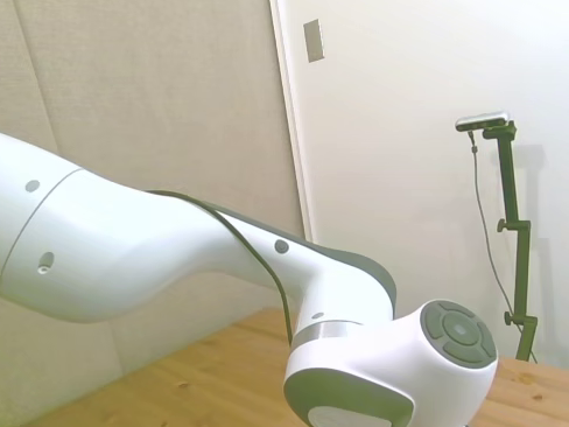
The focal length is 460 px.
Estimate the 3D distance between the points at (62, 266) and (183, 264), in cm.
9.2
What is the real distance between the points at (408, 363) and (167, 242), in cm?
20.7
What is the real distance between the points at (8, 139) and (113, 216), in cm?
9.2
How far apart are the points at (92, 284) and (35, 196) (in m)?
0.067
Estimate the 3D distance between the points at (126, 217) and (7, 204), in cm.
6.9
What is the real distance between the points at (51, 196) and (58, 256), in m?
0.040
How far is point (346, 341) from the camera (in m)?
0.375
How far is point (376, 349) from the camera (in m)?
0.365
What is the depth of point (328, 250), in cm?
46.1
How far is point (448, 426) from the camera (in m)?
0.386
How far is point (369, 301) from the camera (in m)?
0.421
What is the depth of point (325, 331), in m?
0.387
